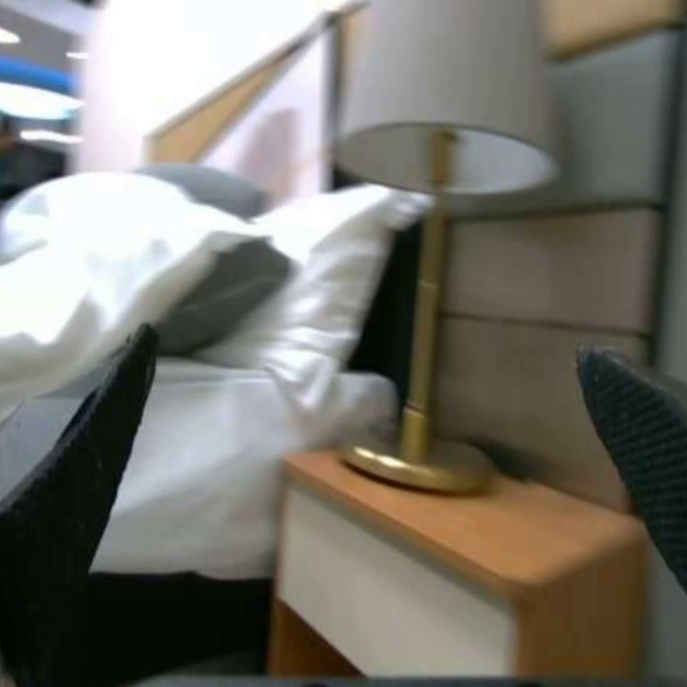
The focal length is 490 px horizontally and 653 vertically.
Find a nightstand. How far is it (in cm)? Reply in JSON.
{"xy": [453, 568], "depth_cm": 50.8}
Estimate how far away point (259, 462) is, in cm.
71.8
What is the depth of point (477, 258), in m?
0.866
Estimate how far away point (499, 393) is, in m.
0.836
